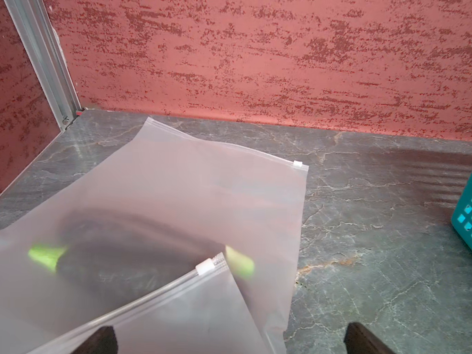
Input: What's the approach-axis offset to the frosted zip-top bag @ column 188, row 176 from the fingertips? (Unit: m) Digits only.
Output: 0.210
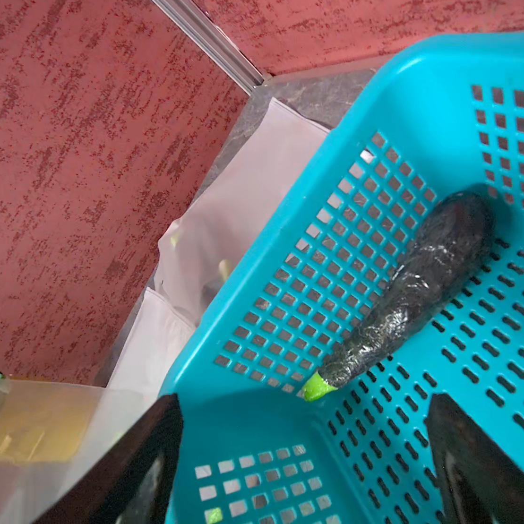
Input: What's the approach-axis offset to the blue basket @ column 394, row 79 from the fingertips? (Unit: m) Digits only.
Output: 0.131
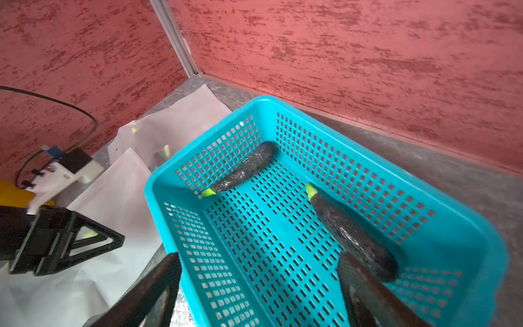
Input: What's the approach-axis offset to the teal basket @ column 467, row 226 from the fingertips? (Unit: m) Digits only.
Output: 0.070
